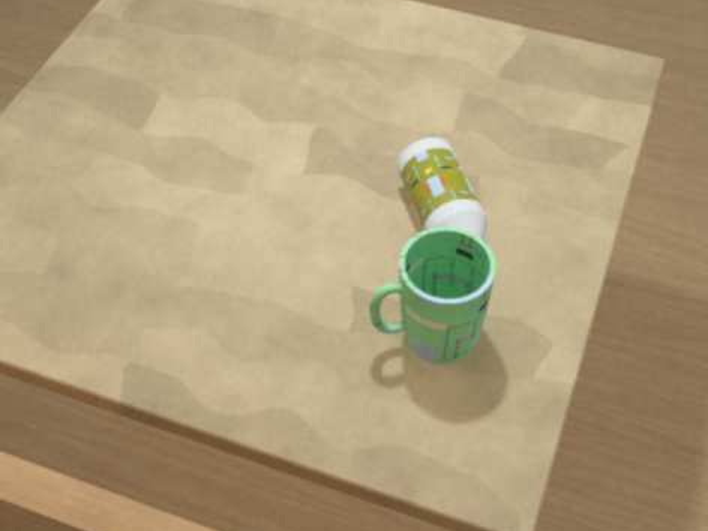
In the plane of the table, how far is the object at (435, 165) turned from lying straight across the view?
74 degrees
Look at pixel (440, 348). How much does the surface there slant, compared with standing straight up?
6 degrees
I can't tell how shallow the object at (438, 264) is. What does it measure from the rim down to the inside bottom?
0.11 m
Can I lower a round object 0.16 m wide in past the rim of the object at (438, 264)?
no
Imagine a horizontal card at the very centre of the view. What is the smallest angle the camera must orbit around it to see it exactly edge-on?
53 degrees
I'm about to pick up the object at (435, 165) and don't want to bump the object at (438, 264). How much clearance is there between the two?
0.02 m
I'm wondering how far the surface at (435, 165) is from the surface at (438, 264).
0.13 m
